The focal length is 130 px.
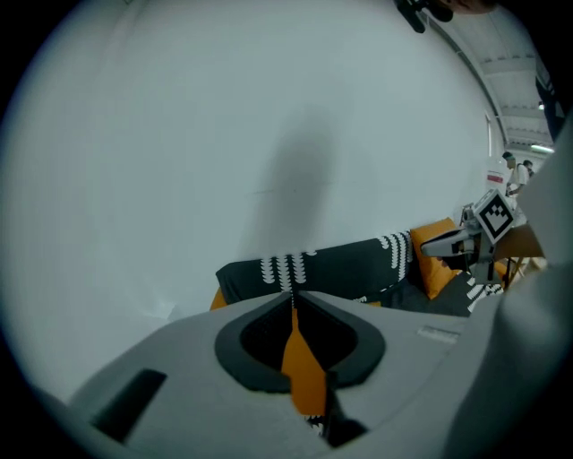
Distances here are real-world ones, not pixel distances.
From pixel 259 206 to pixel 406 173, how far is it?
0.733 m

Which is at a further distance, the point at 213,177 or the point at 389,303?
the point at 389,303

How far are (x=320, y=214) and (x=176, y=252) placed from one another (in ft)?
2.127

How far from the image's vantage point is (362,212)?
0.567 metres

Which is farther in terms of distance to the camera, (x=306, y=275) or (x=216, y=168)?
(x=306, y=275)

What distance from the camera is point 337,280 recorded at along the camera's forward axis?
0.560 m

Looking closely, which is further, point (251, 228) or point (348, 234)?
point (348, 234)

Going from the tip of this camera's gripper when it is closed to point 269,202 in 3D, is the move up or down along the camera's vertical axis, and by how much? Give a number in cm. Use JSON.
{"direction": "up", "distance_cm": 14.9}

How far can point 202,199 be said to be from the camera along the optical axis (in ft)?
1.467

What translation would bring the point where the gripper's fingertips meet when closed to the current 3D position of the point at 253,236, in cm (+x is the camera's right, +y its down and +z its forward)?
(-14.9, -1.8, 41.9)

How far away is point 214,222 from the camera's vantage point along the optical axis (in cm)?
48.4

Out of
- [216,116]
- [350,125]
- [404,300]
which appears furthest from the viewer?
[404,300]

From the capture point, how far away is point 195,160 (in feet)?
1.294

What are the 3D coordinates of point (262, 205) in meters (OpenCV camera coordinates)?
(-0.099, -0.082, 0.498)

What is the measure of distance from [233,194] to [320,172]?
33.6cm

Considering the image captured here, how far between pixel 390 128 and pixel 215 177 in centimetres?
77.6

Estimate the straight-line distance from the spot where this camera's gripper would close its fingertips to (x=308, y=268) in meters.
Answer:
0.454

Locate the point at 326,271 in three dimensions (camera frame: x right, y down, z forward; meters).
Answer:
(0.160, 0.188, 0.552)

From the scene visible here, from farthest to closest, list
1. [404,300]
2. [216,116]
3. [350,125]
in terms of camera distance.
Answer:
[404,300]
[350,125]
[216,116]

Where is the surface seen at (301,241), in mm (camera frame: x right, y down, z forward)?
(52, 60, 566)

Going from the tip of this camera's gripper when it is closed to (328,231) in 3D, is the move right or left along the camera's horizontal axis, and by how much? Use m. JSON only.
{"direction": "right", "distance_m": 0.162}

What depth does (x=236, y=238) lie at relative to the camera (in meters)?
0.520

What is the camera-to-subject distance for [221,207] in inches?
18.59

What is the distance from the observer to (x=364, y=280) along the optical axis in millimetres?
582

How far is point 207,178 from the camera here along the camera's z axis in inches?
16.82

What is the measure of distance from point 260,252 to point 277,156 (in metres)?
0.382

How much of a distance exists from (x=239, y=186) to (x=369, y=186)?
539 mm
